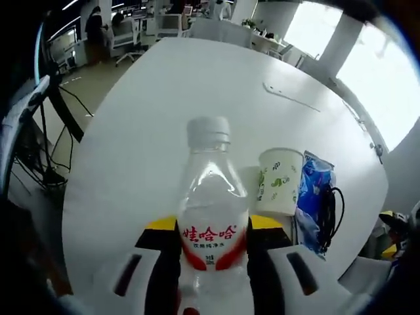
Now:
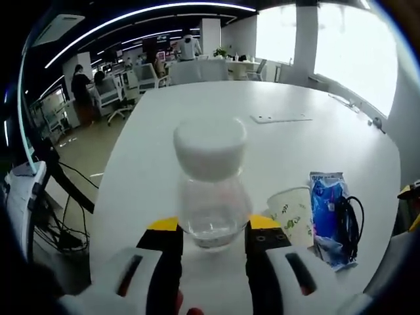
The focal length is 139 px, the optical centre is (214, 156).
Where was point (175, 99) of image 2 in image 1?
[192, 49]
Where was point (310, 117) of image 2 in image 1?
[319, 108]
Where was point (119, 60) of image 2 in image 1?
[142, 7]
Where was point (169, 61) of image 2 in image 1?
[194, 17]
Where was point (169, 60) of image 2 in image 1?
[194, 16]
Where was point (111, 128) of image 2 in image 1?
[117, 69]
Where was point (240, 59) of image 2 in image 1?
[267, 36]
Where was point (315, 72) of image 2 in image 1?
[337, 76]
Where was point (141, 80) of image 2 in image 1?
[161, 28]
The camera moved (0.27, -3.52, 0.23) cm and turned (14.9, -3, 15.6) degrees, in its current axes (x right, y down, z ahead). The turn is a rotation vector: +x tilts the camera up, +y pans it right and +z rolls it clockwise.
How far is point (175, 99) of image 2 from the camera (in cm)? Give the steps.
Match in image 1: (192, 49)
Lens distortion: too large to triangulate
Estimated depth ≈ 58.3 cm
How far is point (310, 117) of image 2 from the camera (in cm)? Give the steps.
Match in image 1: (319, 108)
Lens distortion: too large to triangulate
Estimated depth ≈ 47.7 cm
